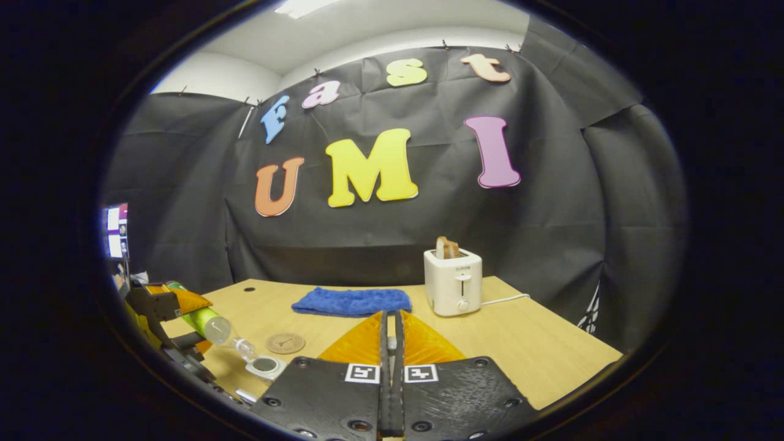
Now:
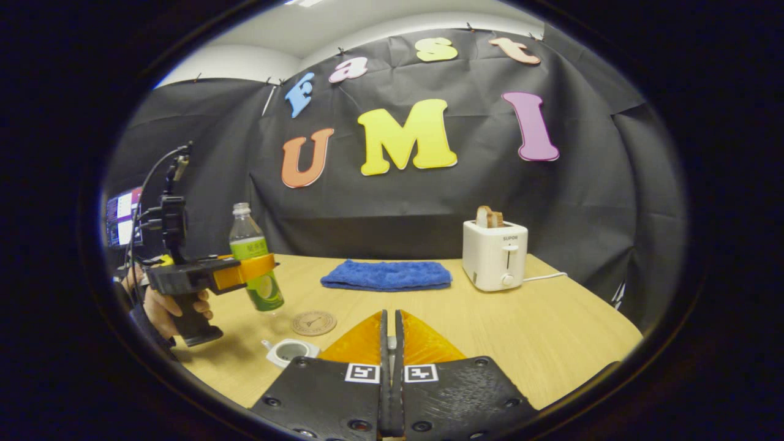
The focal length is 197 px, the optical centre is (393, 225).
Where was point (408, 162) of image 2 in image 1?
[371, 194]
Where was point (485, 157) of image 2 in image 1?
[444, 187]
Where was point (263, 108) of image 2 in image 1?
[240, 130]
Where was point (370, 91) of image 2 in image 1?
[339, 119]
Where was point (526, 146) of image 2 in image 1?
[486, 174]
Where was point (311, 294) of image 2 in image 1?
[283, 318]
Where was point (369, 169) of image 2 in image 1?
[335, 201]
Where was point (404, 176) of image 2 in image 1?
[368, 208]
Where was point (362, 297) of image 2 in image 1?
[329, 322]
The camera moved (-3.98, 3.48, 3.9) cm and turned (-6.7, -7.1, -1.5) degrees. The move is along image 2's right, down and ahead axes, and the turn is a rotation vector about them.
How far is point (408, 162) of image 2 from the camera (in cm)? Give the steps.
In image 1: (371, 194)
Lens distortion: too large to triangulate
Depth by eye ≈ 65.0 cm
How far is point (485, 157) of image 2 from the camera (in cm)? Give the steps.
In image 1: (444, 187)
Lens distortion: too large to triangulate
Depth by eye ≈ 54.3 cm
